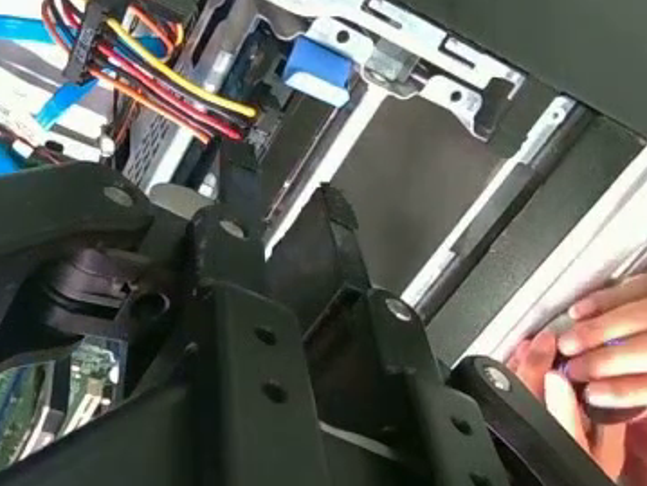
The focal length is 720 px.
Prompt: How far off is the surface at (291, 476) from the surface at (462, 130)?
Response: 7.6 in.

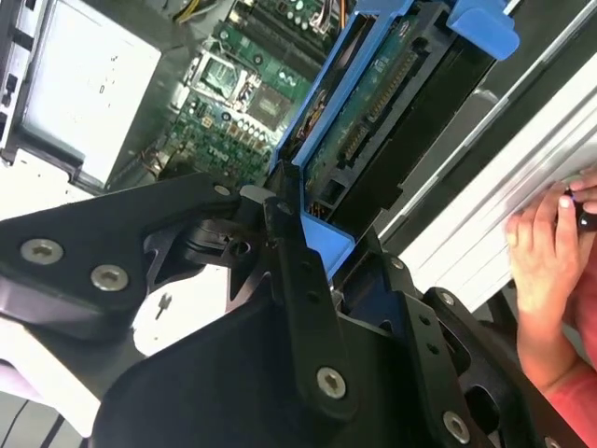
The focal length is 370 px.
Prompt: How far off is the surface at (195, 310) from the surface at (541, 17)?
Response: 23.2 in.

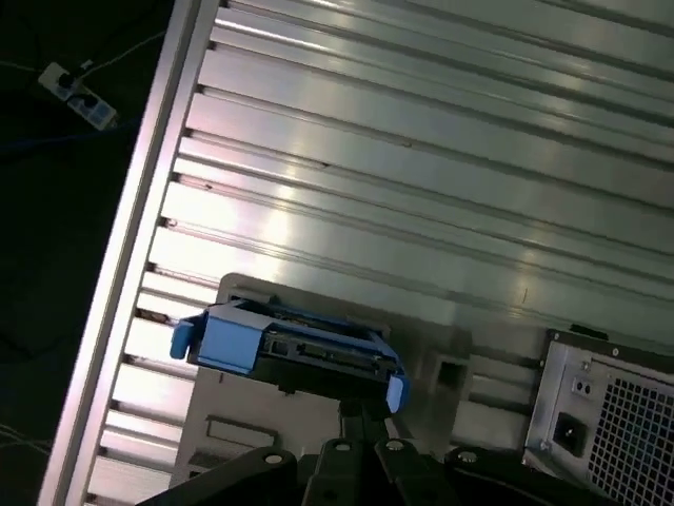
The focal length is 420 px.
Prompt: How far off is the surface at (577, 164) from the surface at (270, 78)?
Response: 11.1 in.

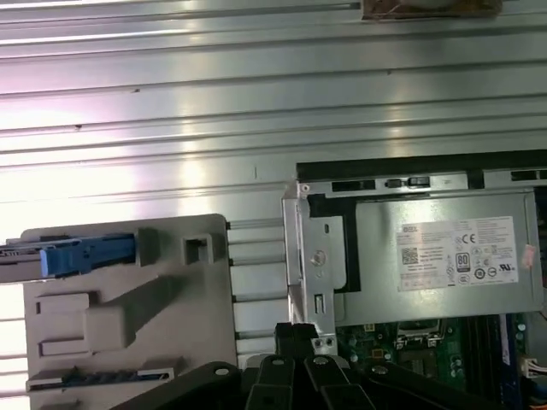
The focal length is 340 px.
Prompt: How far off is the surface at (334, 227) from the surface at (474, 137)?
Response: 11.1 in.

